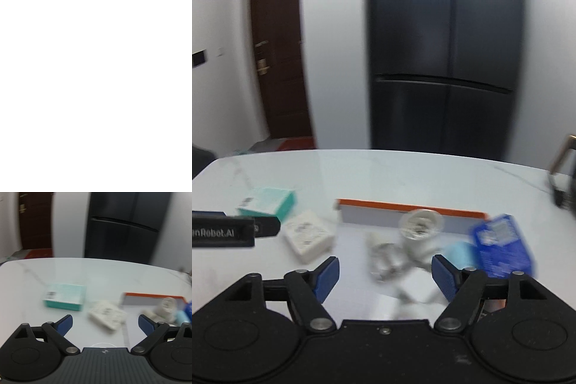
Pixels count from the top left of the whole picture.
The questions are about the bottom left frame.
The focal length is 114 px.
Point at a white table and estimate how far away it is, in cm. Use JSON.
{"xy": [91, 271], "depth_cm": 42.9}
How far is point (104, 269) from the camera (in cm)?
45.0
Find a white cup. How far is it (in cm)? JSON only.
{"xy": [168, 306], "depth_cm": 29.7}
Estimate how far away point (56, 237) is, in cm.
102.3
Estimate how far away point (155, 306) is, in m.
0.34
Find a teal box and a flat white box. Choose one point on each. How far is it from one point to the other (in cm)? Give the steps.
Teal box: pixel (64, 297), depth ≈ 27.8 cm
Flat white box: pixel (107, 315), depth ≈ 26.9 cm
Difference across the image ≈ 11.7 cm
Depth difference = 27.8 - 26.9 = 0.9 cm
Distance = sqrt(difference across the image^2 + depth difference^2) = sqrt(11.7^2 + 0.9^2) = 11.7 cm
